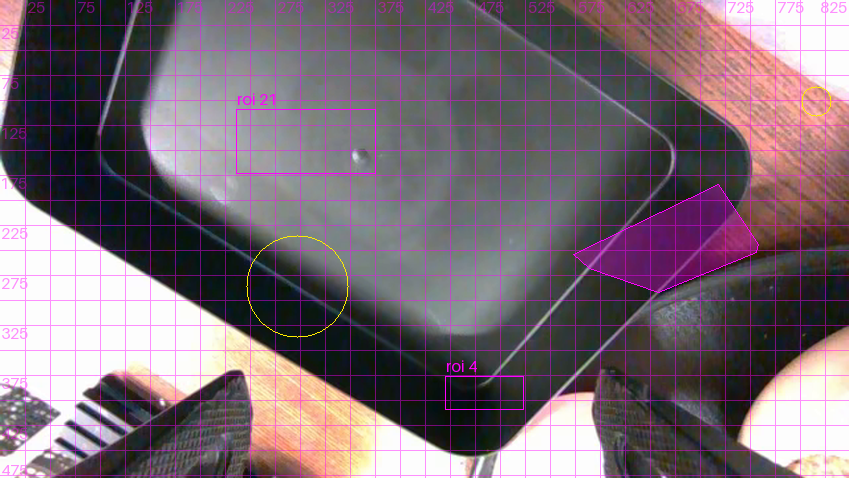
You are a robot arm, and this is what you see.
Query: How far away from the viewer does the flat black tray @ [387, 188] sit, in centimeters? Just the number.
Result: 21.8
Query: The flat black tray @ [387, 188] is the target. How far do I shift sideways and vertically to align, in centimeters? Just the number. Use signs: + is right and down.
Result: (-2.0, 0.0)
